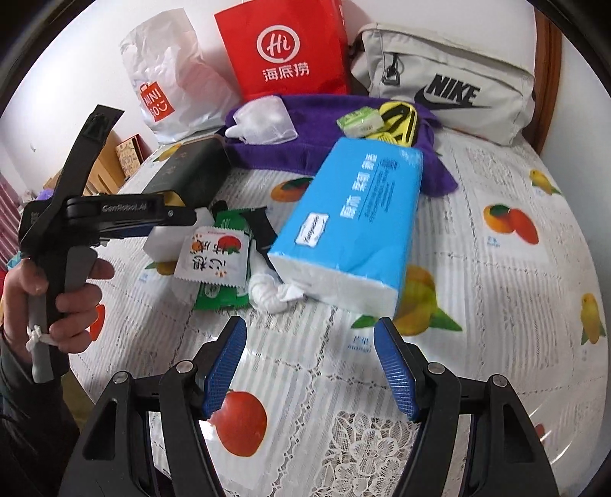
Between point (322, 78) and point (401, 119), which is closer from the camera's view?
point (401, 119)

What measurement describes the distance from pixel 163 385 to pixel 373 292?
12.1 centimetres

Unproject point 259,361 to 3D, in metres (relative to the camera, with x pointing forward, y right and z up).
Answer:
(0.166, -0.039, -0.077)

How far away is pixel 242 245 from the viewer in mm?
215

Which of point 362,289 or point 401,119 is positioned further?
point 401,119

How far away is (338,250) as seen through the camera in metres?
0.142

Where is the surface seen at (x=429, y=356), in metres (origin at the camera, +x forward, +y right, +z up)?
(0.146, 0.087, -0.071)

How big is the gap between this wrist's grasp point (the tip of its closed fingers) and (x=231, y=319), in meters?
0.045

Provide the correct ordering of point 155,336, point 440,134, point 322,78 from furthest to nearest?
1. point 322,78
2. point 440,134
3. point 155,336

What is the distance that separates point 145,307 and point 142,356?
5.7 centimetres

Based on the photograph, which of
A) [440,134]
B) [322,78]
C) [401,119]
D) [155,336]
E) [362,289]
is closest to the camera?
[362,289]

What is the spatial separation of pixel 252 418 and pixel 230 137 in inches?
15.55

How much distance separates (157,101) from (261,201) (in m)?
0.388

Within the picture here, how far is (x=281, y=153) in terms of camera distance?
0.273 meters

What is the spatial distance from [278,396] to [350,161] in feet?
0.644

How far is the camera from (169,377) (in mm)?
65

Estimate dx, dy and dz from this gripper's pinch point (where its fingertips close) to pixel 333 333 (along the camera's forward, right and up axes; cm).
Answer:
(4.1, 1.6, -1.8)

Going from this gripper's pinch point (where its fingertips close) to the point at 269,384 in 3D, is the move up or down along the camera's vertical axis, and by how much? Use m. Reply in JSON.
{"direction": "down", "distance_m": 0.056}

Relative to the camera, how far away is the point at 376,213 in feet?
0.495

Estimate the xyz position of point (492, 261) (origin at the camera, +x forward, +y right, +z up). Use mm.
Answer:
(177, 175, -1)

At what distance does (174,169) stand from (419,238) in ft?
0.947

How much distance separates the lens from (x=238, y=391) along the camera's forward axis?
0.154 meters

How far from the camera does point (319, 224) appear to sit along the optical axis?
0.508 feet

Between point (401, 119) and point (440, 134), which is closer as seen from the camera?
point (401, 119)

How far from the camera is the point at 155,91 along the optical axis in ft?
1.031

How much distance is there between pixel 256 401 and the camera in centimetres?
14.9

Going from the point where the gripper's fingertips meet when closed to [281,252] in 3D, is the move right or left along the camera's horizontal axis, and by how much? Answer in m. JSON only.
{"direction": "left", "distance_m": 0.020}
